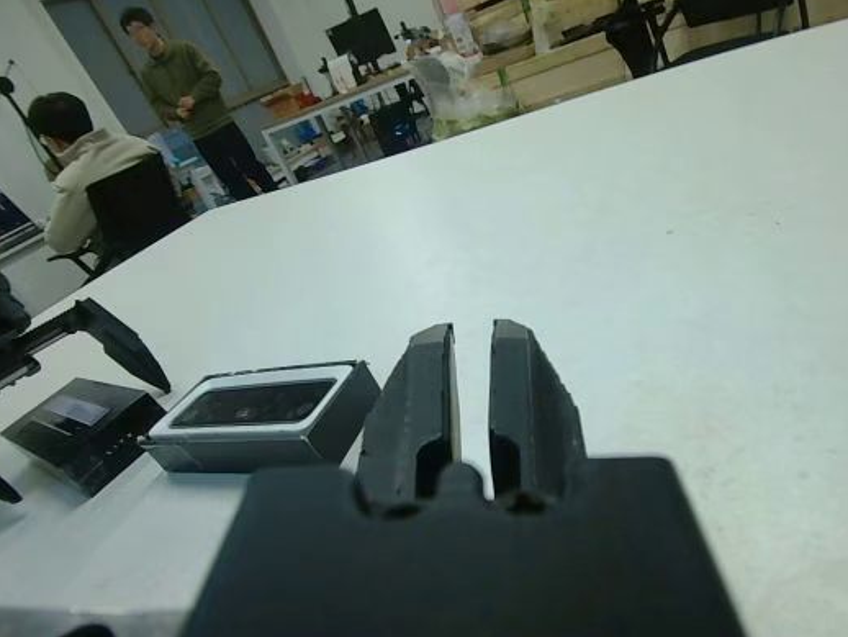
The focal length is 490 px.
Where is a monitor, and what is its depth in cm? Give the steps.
Pixel: (364, 36)
Edges: (338, 52), (386, 27)
Apparent size = √((386 − 338)² + (52 − 27)²) = 54 px
Physical size ≈ 39.2 cm
Depth = focal length × physical size / apparent size = 490 × 39.2 / 54 = 355.7 cm
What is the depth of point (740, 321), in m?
0.187
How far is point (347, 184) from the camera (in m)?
0.662
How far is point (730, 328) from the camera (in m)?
0.186
